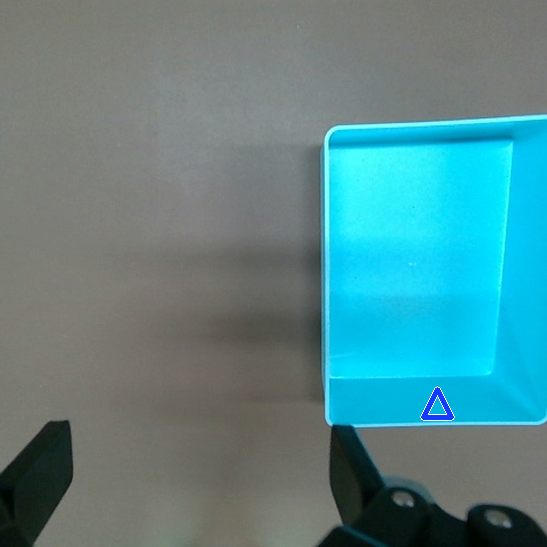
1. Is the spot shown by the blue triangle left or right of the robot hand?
right
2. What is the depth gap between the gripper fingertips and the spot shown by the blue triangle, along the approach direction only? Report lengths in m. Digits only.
0.344
